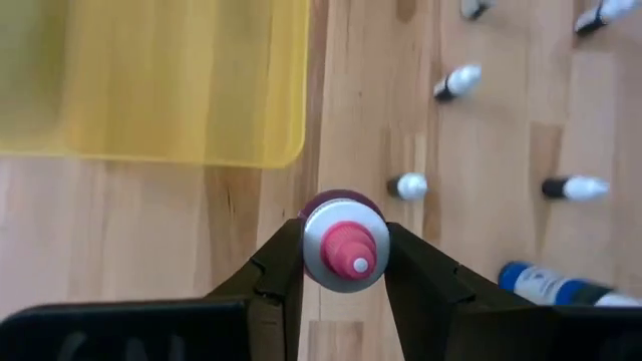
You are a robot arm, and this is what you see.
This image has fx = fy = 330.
Measured from the camera, what are the coordinates of the small white-capped bottle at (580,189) along x right, y down, z forward? Please use cm. Answer: (19.3, 0.4, 24.1)
